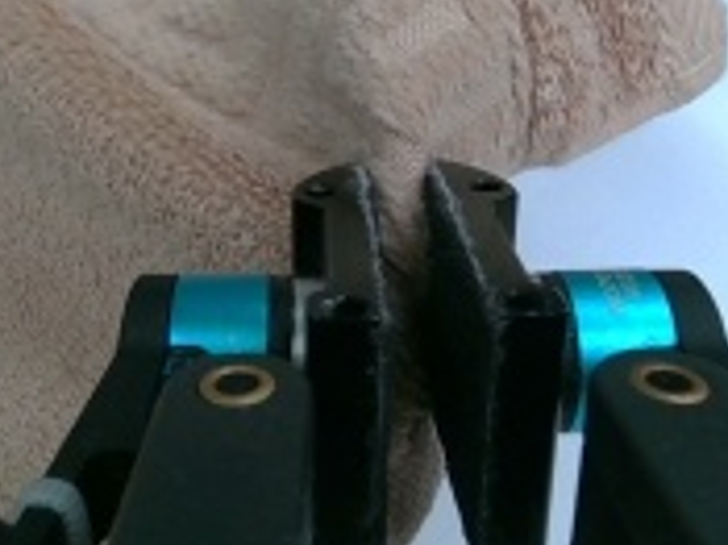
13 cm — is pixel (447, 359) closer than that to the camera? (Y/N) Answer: Y
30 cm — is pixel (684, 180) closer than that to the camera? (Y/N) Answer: Y
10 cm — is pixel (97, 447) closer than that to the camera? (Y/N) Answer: Y
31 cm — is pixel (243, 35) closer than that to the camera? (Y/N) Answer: Y
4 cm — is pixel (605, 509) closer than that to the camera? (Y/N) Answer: N
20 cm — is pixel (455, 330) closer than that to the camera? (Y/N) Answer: Y
